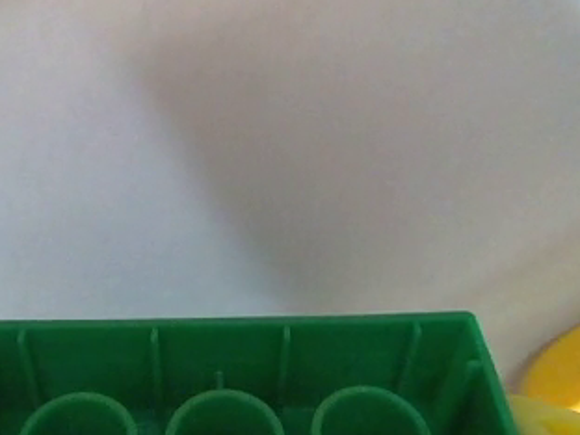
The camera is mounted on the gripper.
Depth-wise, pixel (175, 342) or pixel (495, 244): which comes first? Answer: pixel (175, 342)
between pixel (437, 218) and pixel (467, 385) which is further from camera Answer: pixel (437, 218)
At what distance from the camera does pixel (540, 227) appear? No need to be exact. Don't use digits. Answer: fourteen centimetres
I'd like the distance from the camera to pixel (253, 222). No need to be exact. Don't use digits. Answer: thirteen centimetres
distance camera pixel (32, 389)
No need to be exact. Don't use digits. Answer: eight centimetres
